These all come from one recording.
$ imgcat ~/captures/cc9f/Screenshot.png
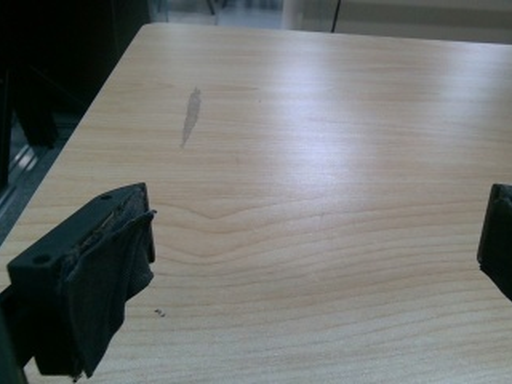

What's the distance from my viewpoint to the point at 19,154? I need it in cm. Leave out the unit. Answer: 128.8
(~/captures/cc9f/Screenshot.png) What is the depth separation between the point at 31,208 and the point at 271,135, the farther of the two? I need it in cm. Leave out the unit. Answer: 6.6
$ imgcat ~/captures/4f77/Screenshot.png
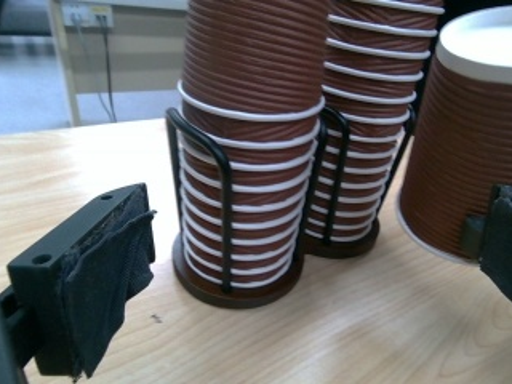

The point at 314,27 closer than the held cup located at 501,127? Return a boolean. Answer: false
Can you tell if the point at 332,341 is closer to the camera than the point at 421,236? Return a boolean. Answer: false
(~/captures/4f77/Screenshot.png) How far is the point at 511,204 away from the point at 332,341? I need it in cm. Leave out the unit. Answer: 18.5
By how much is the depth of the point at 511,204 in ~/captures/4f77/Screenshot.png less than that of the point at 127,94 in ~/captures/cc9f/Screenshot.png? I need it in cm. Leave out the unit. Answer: 20.4
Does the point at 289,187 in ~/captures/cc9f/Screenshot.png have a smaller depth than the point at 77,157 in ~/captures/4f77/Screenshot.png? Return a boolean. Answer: true
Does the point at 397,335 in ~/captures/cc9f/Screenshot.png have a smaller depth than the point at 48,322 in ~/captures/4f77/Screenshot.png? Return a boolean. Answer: false
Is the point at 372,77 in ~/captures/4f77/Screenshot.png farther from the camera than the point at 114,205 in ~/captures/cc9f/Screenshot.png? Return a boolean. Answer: true
